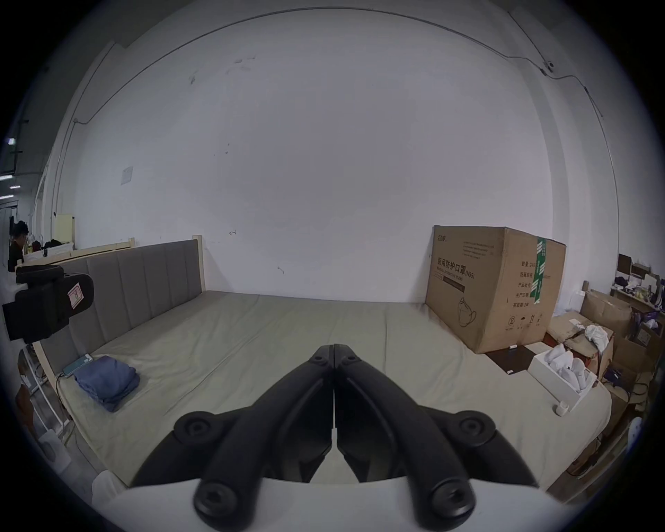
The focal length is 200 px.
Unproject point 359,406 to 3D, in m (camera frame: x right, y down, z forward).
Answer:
(0.011, 0.057, 0.066)

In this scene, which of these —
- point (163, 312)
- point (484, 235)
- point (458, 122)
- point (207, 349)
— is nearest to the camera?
point (207, 349)

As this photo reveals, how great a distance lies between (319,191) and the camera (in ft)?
3.541

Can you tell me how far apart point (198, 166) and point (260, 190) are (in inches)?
22.27

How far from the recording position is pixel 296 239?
113.3cm

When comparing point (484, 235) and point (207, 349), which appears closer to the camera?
point (207, 349)

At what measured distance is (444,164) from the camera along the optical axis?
3.265ft

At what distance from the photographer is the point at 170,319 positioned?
0.719 metres

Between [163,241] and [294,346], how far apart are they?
136.4cm

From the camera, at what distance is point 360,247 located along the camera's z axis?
3.701 ft

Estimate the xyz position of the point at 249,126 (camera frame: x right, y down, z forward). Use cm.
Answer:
(-54.3, -92.2, 100.9)

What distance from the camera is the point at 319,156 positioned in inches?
40.94

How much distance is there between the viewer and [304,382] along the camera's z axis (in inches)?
2.75

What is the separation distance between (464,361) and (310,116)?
1.478m

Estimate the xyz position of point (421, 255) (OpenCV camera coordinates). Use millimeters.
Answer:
(544, -64, 1122)

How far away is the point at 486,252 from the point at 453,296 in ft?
0.996

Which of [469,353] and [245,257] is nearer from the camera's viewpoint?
[469,353]

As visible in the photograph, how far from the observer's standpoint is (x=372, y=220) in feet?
3.602

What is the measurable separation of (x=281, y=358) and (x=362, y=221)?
0.832 metres

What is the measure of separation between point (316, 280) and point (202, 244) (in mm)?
824

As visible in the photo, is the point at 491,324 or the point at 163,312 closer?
the point at 491,324

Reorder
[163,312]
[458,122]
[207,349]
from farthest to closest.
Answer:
1. [458,122]
2. [163,312]
3. [207,349]

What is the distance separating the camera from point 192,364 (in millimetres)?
474
